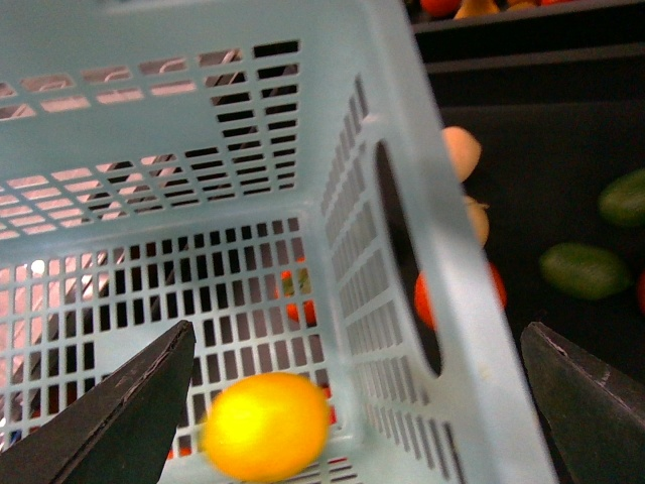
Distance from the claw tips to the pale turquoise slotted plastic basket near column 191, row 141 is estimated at 21.0 centimetres.
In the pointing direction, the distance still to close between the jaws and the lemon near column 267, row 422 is 8.3 centimetres.
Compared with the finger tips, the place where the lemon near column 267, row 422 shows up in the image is lower.
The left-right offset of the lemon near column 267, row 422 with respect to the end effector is 4.2 centimetres left.
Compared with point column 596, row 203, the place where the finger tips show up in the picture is lower.
